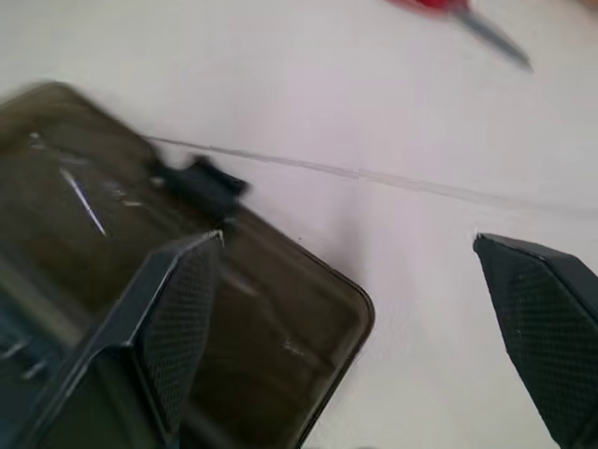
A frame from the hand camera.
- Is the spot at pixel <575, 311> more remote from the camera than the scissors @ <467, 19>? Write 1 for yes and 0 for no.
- 0
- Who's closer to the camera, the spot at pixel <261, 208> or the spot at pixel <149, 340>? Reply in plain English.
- Going with the spot at pixel <149, 340>.
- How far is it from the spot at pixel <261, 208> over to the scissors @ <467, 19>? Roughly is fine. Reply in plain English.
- The distance is about 0.29 metres.
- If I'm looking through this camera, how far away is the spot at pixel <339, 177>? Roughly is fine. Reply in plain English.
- About 0.21 metres from the camera.
